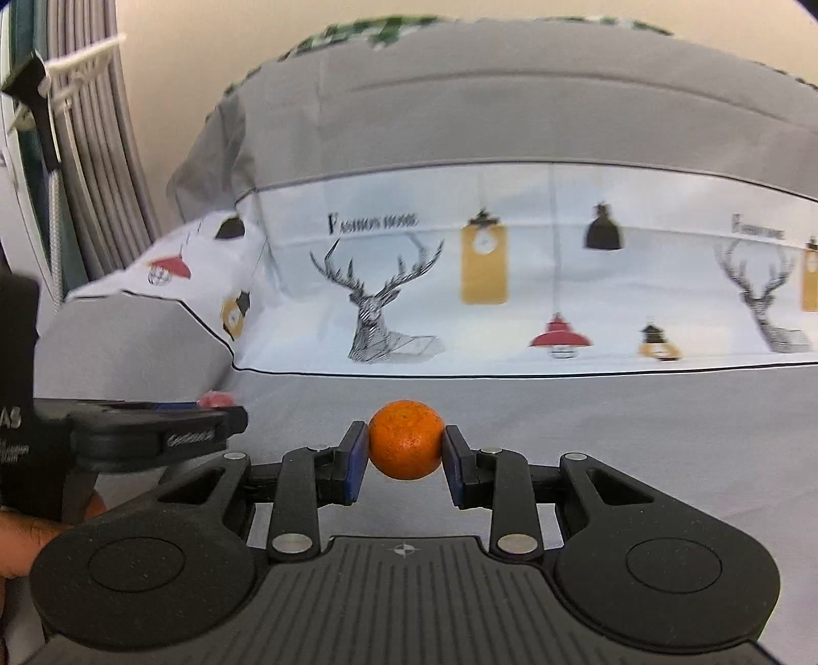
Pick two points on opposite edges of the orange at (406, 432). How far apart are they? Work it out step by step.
True size ≈ 2.9 cm
Edge pixels: (406, 400), (406, 479)
Size in the image = 479 − 400 = 79 px
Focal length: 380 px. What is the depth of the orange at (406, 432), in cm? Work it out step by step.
Distance from the camera = focal length × true size ÷ size in the image = 380 × 2.9 ÷ 79 = 13.9 cm
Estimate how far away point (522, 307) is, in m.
0.50
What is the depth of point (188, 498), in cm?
7.2
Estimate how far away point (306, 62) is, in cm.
45.7
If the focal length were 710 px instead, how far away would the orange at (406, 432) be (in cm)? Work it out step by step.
Distance from the camera = focal length × true size ÷ size in the image = 710 × 2.9 ÷ 79 = 26.1 cm
